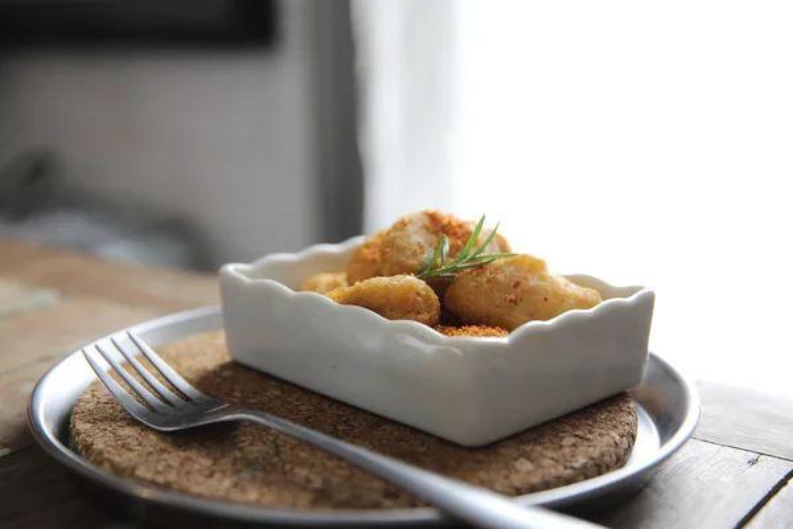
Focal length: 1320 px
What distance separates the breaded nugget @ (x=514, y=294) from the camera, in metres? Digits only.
0.451
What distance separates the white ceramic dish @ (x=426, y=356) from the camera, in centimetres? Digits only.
41.6
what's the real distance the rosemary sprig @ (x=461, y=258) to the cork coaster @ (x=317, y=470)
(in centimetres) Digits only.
10.3
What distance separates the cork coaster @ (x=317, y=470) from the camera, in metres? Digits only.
0.398
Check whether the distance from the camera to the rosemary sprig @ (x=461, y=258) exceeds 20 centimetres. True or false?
true
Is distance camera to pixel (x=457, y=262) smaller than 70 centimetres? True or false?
true
